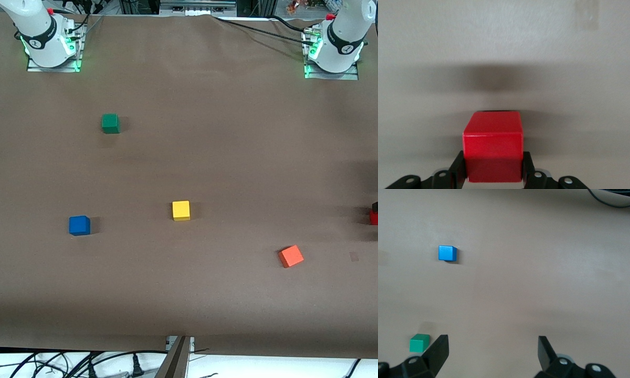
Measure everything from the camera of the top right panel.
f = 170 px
closer to viewer the red block at (492, 140) vs the spot at pixel (516, 65) ... The red block at (492, 140).
camera distance the spot at pixel (533, 95) minus the spot at pixel (486, 138) ... 5 cm.
the spot at pixel (629, 85) camera range ... 17 cm.
range the spot at pixel (474, 72) to the red block at (492, 140) ... 8 cm.
the spot at pixel (574, 33) z distance from camera ... 16 cm.
